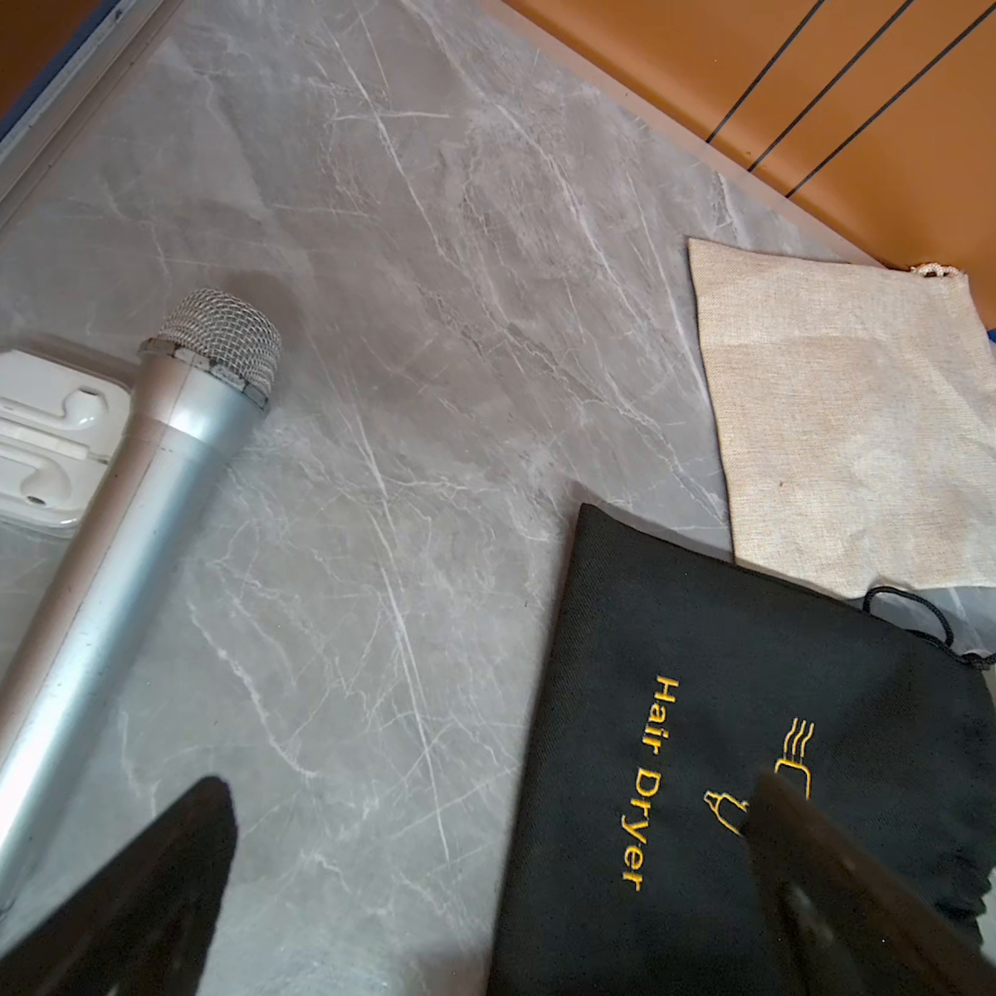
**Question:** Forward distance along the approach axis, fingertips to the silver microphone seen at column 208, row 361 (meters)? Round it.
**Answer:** 0.14 m.

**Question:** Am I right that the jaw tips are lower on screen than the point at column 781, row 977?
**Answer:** No.

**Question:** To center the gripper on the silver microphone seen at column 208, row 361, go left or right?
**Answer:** Left.

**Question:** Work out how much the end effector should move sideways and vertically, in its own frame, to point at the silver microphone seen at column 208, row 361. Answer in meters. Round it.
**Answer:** 0.10 m left; 0.04 m up.

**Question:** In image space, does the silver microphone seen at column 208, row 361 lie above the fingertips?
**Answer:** Yes.

